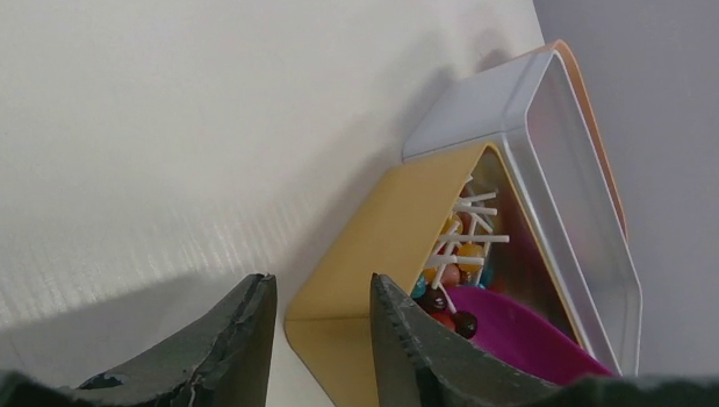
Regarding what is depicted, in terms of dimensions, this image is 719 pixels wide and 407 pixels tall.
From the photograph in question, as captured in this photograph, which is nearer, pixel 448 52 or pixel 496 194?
pixel 496 194

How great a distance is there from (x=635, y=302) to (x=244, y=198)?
292 millimetres

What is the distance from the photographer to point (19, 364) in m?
0.107

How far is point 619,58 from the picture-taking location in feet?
1.799

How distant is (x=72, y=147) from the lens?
12.6 cm

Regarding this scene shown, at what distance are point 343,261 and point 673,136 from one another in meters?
0.502

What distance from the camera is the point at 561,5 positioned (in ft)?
1.827

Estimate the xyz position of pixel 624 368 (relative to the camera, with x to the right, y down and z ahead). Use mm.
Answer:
(160, 100, 309)

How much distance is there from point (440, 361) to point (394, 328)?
1.7 cm

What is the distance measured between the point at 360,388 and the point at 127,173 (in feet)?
0.340

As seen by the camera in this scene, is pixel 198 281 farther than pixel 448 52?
No

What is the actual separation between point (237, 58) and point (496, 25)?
11.10 inches

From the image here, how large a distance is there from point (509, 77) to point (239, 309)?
211 millimetres

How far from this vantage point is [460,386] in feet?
0.226

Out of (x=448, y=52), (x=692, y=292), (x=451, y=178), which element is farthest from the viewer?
(x=692, y=292)

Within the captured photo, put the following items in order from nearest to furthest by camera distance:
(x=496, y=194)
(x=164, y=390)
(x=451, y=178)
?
(x=164, y=390), (x=451, y=178), (x=496, y=194)

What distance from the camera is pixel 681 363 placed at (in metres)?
0.628

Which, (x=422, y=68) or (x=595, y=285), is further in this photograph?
(x=595, y=285)

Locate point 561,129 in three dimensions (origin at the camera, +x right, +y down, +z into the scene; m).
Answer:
(0.122, -0.044, 0.316)

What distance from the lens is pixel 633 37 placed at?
537mm

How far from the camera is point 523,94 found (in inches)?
9.47

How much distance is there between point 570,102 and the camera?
0.304 metres

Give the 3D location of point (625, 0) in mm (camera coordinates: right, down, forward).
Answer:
(266, -203, 529)
